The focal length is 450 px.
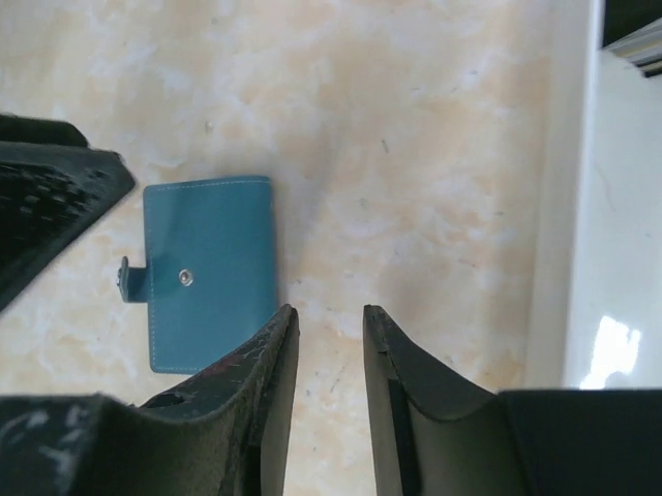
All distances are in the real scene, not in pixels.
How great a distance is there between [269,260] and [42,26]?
0.232 metres

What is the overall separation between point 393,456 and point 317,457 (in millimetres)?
184

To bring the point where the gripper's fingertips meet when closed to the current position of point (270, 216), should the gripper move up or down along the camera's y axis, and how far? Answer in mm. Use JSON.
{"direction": "up", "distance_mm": 38}

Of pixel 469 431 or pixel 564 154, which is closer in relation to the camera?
pixel 469 431

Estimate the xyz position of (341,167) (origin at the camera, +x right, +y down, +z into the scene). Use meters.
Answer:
(0.006, -0.043, 0.240)

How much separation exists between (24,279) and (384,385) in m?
0.092

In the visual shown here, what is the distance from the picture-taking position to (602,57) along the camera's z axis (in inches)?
7.99

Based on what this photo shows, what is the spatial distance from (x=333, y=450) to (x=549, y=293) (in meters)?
0.137

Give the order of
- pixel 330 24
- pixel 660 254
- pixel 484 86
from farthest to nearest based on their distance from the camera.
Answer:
1. pixel 330 24
2. pixel 484 86
3. pixel 660 254

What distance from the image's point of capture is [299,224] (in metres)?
0.246

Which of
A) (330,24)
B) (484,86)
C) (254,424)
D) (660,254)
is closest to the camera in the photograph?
(254,424)

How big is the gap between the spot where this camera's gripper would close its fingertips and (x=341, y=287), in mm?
90

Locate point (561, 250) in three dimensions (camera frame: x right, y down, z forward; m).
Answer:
(0.108, 0.001, 0.206)

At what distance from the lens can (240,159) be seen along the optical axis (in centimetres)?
25.7

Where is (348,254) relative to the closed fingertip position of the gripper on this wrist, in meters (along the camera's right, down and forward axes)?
(0.009, -0.018, 0.089)

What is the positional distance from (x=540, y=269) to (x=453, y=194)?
0.179ft

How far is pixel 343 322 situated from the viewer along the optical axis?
238 mm

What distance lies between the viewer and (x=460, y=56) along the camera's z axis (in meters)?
0.222

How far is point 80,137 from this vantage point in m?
0.178

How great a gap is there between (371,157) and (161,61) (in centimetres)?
14.6

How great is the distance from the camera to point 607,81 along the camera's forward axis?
20.2 centimetres

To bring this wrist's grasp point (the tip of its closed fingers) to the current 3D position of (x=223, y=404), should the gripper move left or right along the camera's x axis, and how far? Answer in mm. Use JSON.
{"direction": "left", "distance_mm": 17}

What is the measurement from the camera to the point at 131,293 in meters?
0.253

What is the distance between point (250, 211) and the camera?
0.235 meters

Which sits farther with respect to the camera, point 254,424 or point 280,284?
point 280,284

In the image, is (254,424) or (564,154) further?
(564,154)

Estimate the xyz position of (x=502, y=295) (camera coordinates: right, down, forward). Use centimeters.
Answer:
(8.3, 2.3, 21.5)
